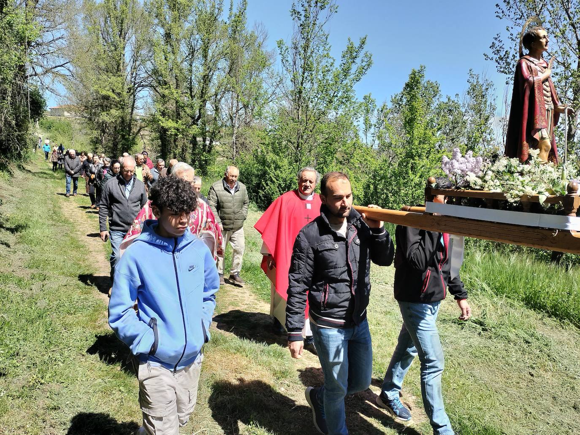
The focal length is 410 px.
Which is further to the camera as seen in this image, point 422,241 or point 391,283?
point 391,283

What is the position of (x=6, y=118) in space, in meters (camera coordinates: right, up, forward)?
(-6.45, 2.26, 9.26)

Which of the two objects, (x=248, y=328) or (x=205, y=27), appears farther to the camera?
(x=205, y=27)

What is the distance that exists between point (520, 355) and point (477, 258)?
3.46 meters

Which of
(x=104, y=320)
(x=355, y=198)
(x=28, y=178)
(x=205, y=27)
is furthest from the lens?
(x=205, y=27)

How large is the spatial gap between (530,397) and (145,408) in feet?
13.0

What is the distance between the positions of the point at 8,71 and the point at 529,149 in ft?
24.9

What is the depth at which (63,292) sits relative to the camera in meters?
6.11

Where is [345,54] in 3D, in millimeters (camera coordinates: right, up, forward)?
(1889, 5516, 13750)

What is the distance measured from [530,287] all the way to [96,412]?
6783mm

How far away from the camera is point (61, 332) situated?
4.72 metres

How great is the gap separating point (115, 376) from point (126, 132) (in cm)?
3079

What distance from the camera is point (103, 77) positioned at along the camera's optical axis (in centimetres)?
2916

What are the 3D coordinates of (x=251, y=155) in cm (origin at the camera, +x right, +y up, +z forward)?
(-187, 301, 1989)

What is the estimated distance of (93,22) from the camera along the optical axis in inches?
1176

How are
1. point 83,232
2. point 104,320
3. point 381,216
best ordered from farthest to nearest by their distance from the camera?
point 83,232
point 104,320
point 381,216

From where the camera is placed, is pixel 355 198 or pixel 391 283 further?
pixel 355 198

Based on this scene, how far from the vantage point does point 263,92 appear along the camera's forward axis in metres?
16.5

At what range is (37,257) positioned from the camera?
7.72 metres

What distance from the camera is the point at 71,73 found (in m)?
17.9

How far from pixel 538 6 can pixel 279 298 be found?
13729mm

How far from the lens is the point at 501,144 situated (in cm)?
754

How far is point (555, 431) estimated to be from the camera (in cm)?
377
